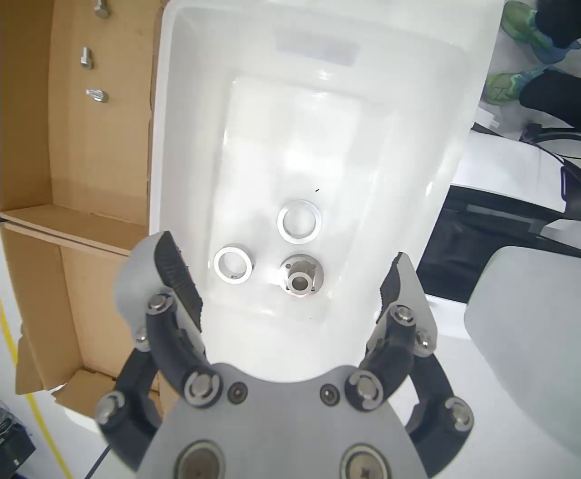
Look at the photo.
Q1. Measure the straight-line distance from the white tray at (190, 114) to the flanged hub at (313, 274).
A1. 226 millimetres

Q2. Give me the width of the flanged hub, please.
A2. 55 millimetres

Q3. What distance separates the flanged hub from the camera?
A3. 254 millimetres

